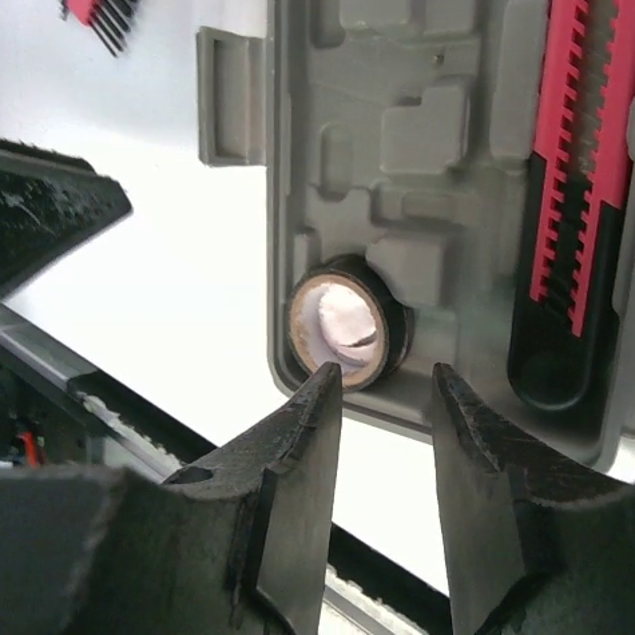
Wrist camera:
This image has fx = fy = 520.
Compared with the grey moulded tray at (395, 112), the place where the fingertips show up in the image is lower.
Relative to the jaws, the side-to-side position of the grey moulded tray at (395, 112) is 0.3 centimeters right.
